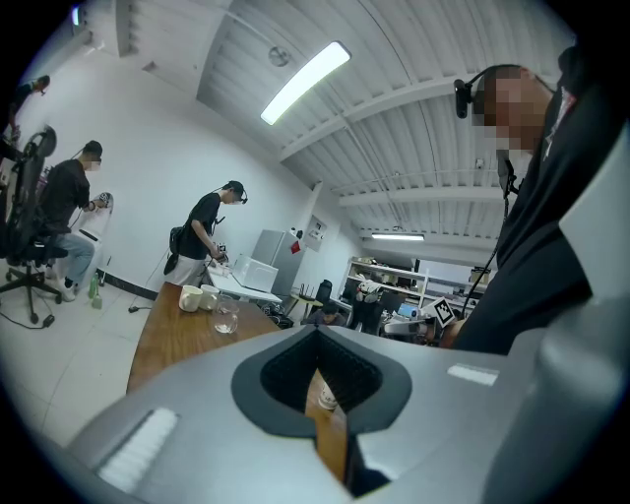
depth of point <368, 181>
2.4 metres

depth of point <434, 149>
1.3 metres

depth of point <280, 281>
2.0 metres

